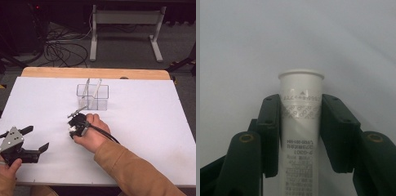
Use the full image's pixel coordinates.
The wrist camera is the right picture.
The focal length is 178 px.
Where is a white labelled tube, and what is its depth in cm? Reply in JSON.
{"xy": [301, 122], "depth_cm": 8.3}
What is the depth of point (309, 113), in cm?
8.9
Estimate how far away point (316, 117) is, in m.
0.086
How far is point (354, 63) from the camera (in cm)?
12.6
